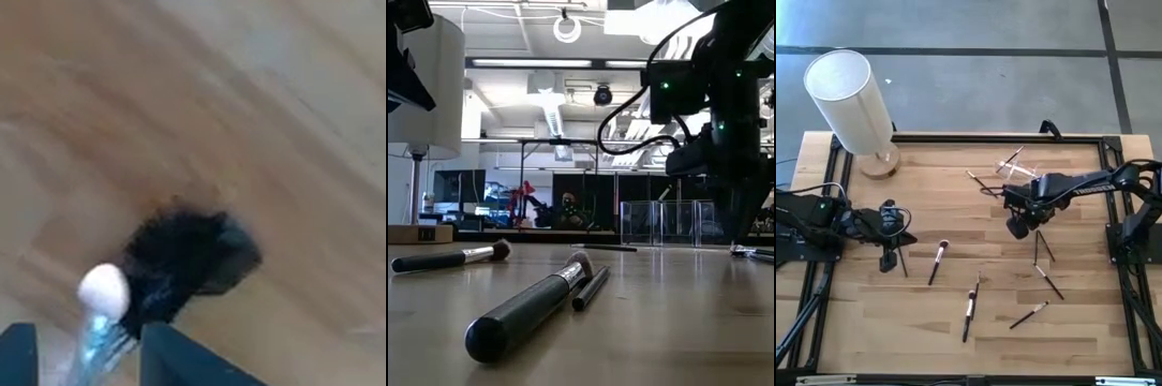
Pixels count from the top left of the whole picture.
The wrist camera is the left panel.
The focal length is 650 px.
How far into the scene is the thin makeup brush located at column 89, row 335, counting from the camera, in mm? Leave out the unit.
=> 132
From where this photo was taken, how far away is point column 250, row 50, in mm? Leave out the unit.
=> 131
Report the point-to-point distance between point column 264, row 48 and the thin makeup brush located at column 89, row 335. [mm] Leave out the unit.
=> 65
Please tell me the depth of point column 264, row 48 as seen from the camera. [mm] Leave out the unit.
=> 131
